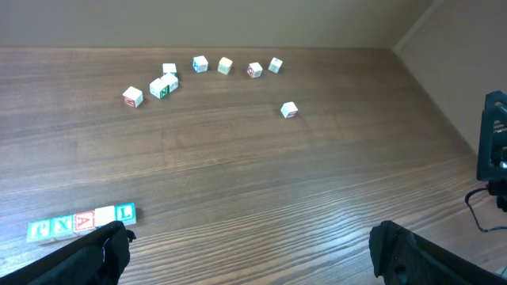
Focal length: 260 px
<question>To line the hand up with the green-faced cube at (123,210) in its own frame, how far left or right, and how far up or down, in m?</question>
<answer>left by 0.23 m, down by 0.23 m</answer>
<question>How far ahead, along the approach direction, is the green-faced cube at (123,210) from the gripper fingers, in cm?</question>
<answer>28 cm</answer>
